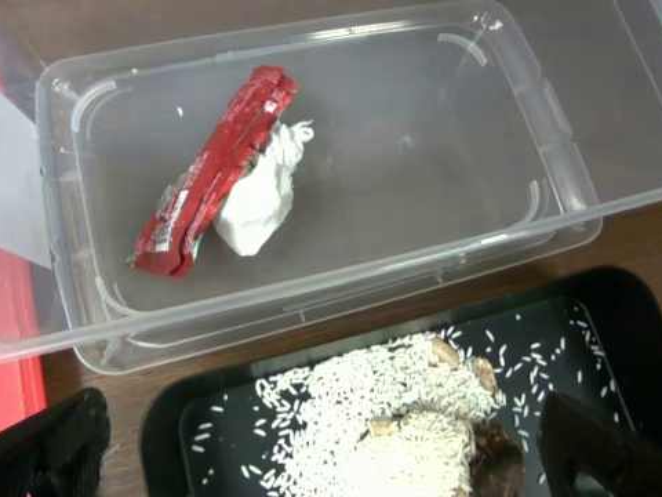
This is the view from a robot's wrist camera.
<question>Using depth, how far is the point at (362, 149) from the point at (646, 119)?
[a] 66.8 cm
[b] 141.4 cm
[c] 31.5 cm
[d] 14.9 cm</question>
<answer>[d]</answer>
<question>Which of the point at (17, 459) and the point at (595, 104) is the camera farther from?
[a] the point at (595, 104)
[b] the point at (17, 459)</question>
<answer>[a]</answer>
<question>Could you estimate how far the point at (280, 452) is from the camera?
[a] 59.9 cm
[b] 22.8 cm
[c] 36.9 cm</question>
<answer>[b]</answer>
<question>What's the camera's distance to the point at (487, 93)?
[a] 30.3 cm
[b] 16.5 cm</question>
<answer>[a]</answer>
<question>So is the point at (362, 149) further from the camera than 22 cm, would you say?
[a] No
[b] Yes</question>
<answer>[b]</answer>
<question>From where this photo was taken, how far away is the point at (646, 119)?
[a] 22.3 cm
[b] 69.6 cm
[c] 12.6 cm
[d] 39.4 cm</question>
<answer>[a]</answer>
